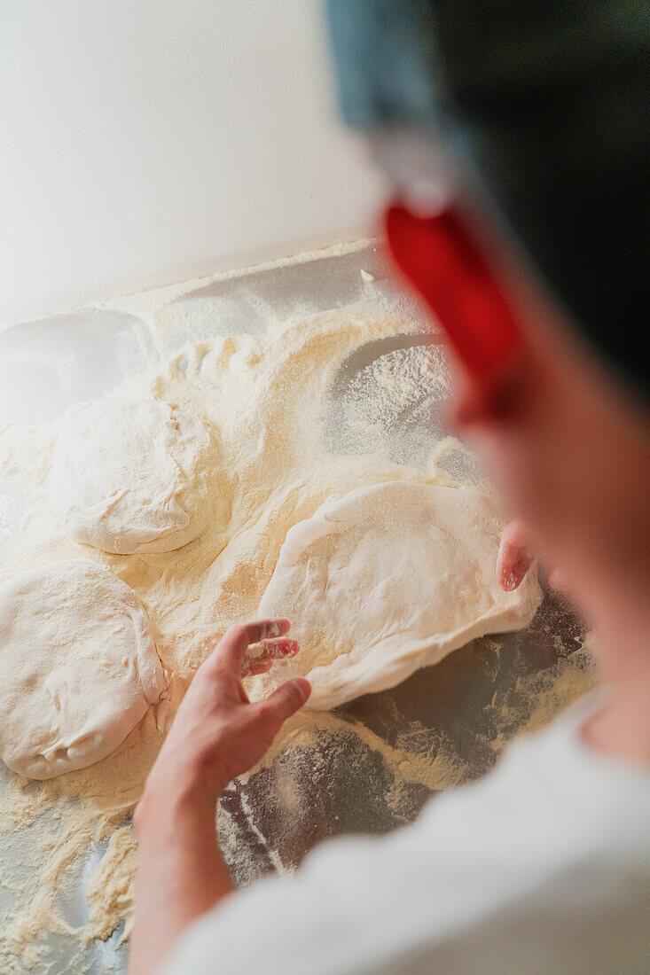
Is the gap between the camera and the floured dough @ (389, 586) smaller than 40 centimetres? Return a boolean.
False
